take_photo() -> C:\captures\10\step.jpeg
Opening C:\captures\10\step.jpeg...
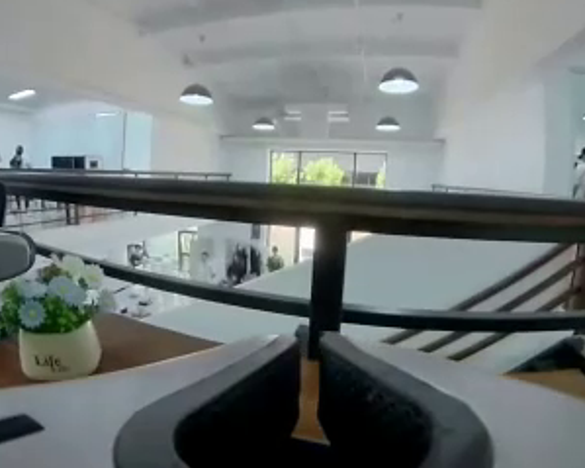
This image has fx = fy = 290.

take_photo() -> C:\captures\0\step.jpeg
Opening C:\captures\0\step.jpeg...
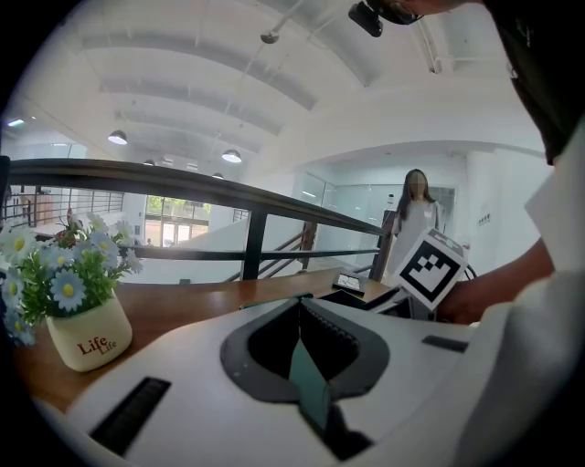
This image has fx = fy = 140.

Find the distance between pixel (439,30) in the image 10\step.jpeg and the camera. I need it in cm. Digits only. 378
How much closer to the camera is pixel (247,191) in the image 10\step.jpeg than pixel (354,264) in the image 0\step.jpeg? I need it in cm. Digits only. 310
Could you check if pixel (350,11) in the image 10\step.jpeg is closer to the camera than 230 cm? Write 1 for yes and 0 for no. 0
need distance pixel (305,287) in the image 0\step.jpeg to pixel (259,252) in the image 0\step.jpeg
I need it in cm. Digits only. 20
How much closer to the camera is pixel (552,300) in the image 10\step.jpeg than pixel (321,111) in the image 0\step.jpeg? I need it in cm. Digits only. 76
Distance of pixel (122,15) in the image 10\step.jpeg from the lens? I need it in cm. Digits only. 376
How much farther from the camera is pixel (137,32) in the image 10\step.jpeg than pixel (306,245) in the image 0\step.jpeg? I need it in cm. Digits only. 161
